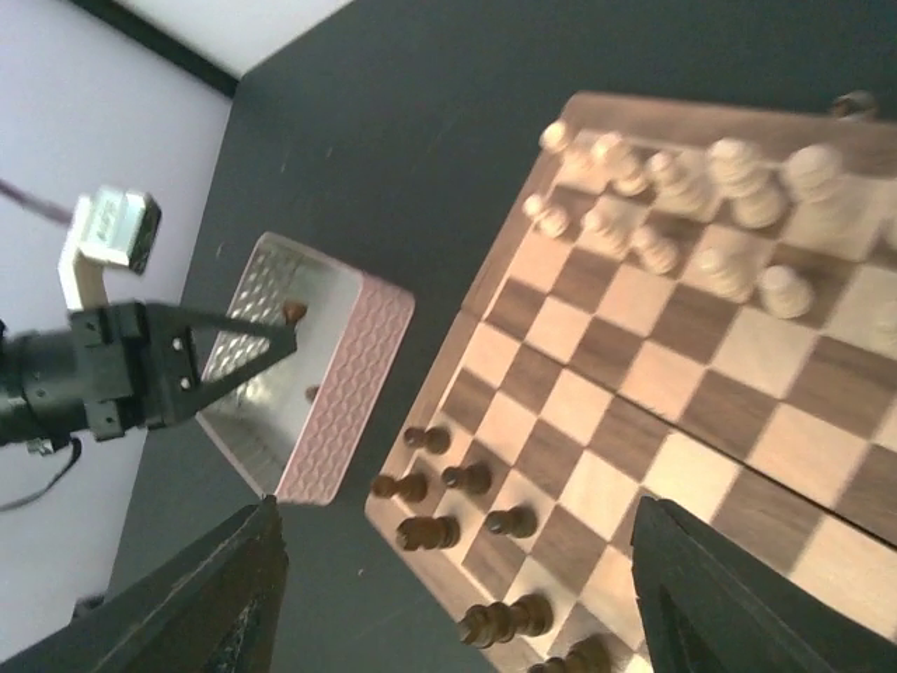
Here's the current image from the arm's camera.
Prompt: How far away is the dark brown wooden pawn @ column 418, row 532 from the hand's fingertips?
(A) 40.1 centimetres
(B) 179.9 centimetres
(C) 18.9 centimetres
(D) 84.9 centimetres
Response: C

Prompt: how far do the fingers have to go forward to get to the cream-white chessmen @ column 739, row 174
(A) 28.6 centimetres
(B) 13.5 centimetres
Response: B

Prompt: To aim at the cream-white chessmen @ column 739, row 174, where should the TCP go, across and up or down?
(A) right 10.3 centimetres / up 3.9 centimetres
(B) left 10.3 centimetres / down 3.9 centimetres
(C) right 10.3 centimetres / down 3.9 centimetres
(D) left 10.3 centimetres / up 3.9 centimetres
Response: A

Prompt: Forward distance along the tool axis, fingertips to the small dark pawn @ column 471, row 480?
(A) 32.1 centimetres
(B) 6.9 centimetres
(C) 14.9 centimetres
Response: C

Prompt: In this picture, the board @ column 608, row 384 is left of the gripper or right?
(A) left
(B) right
Response: B

